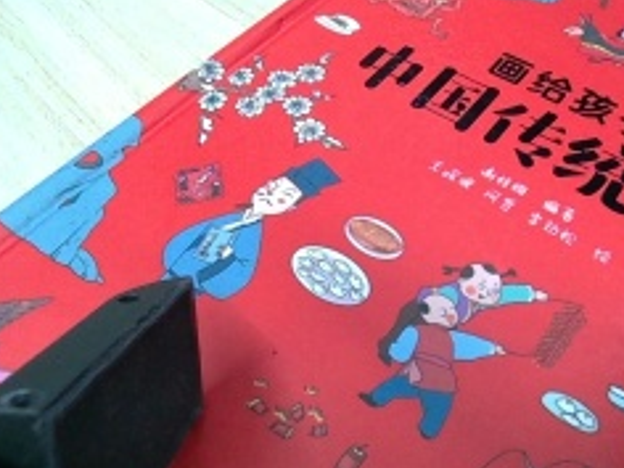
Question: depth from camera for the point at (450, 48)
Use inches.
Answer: 5.7 inches

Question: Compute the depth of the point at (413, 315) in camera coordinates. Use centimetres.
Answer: 10.4 centimetres

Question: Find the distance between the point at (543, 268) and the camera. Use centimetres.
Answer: 10.7 centimetres

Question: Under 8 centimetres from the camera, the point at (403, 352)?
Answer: no

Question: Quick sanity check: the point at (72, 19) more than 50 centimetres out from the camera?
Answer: no

